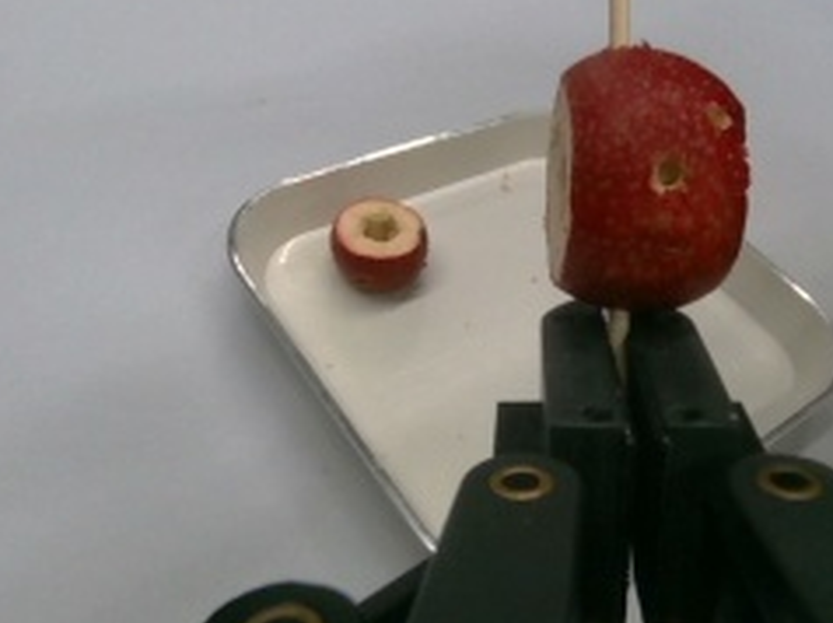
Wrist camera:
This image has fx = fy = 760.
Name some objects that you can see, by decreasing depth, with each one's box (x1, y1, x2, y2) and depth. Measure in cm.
red apple: [332, 196, 430, 294]; 22.2 cm
red apple: [546, 46, 749, 312]; 10.6 cm

